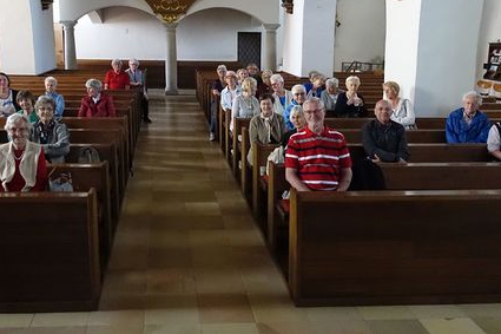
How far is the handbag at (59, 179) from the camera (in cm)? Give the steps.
Edge pixels: (48, 179), (72, 179)
True span ≈ 17.3 cm
Span in the image = 72 − 48 = 24 px
Focal length ≈ 540 px
Distance from the camera = focal length × true span ÷ span in the image = 540 × 17.3 ÷ 24 = 389.2 cm
